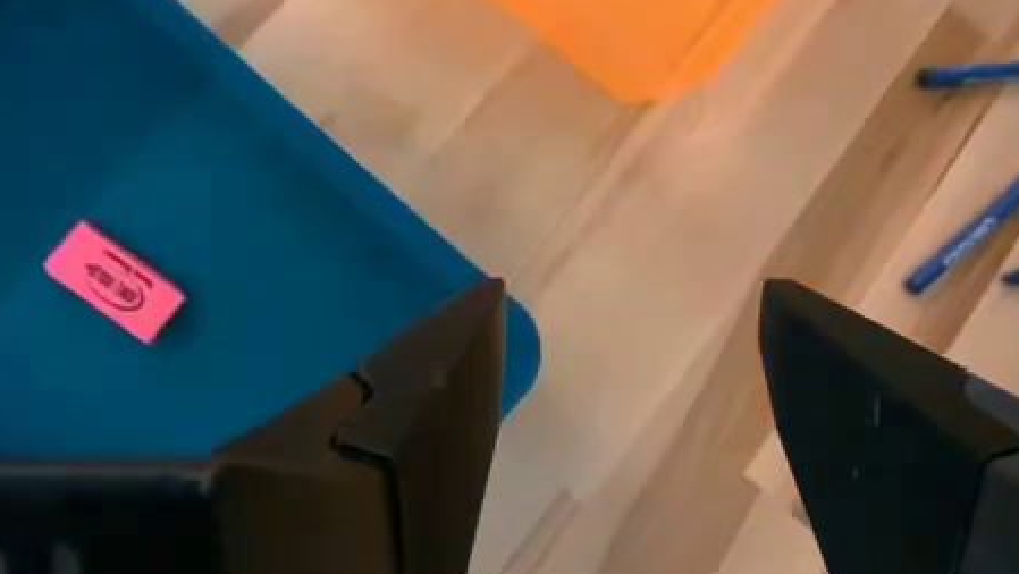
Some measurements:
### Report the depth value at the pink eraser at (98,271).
27 cm

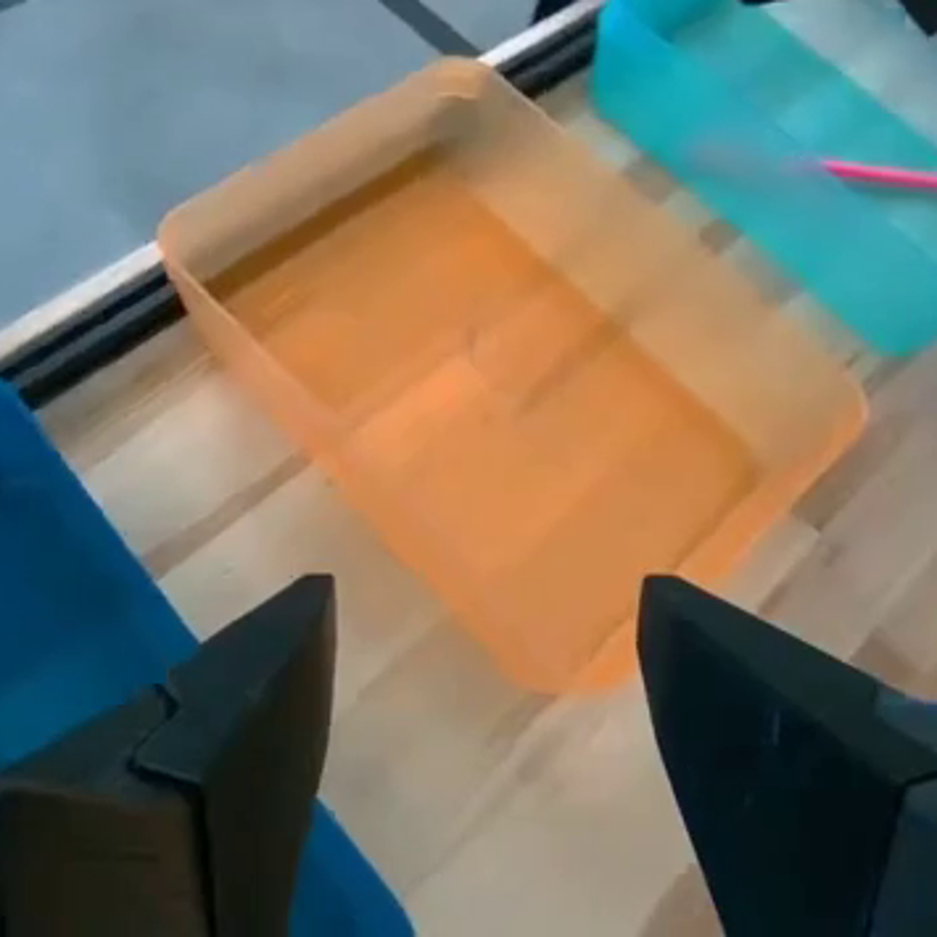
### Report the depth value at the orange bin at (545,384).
41 cm

